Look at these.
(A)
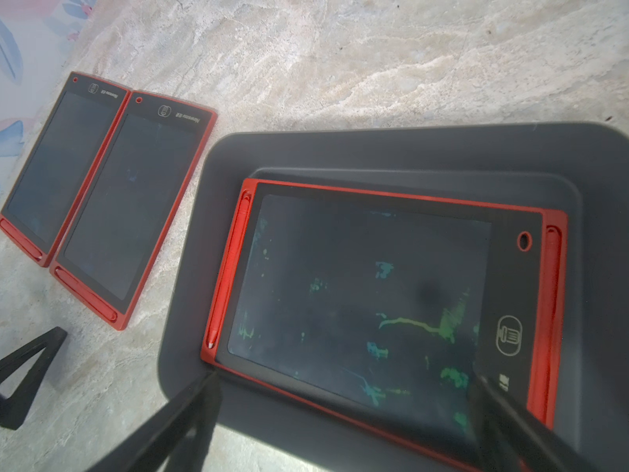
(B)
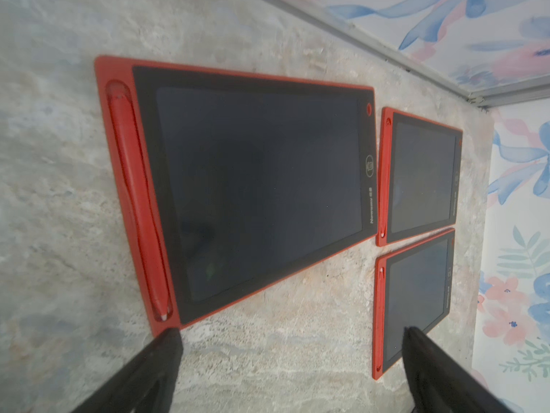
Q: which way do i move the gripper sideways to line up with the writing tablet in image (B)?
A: right
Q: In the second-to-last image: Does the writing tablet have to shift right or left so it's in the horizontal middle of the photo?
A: right
